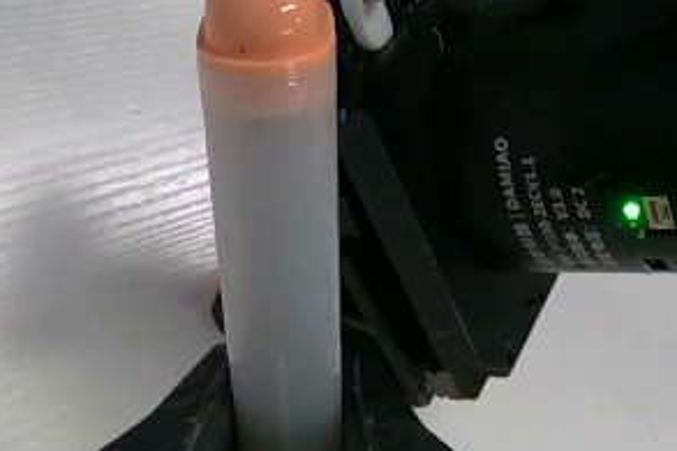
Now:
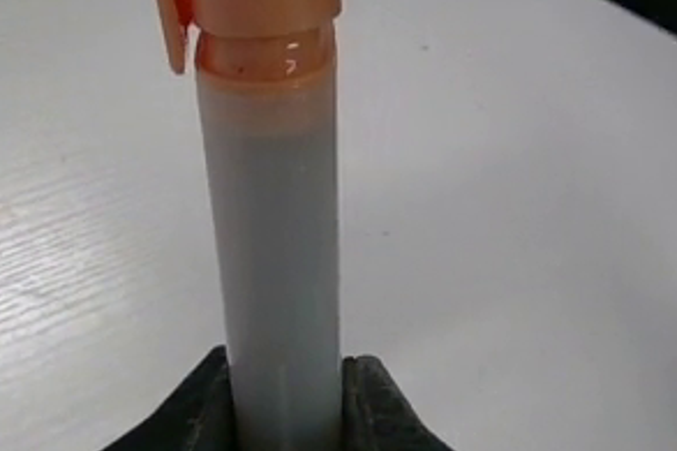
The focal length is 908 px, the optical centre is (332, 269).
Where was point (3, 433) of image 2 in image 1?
hidden
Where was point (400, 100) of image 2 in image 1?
hidden
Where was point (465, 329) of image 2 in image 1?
out of view
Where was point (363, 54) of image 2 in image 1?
hidden
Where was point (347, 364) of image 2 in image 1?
on the gripper
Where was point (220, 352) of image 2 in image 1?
on the gripper
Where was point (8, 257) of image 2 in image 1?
hidden
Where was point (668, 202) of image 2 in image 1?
out of view
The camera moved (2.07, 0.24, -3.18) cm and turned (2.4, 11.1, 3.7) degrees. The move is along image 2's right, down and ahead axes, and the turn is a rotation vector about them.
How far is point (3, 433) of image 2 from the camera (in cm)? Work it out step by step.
Same point in image 1: hidden, so can't triangulate
Depth by eye ~ 27.7 cm
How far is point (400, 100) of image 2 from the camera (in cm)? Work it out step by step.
Same point in image 1: hidden, so can't triangulate
Depth by eye ~ 45.5 cm
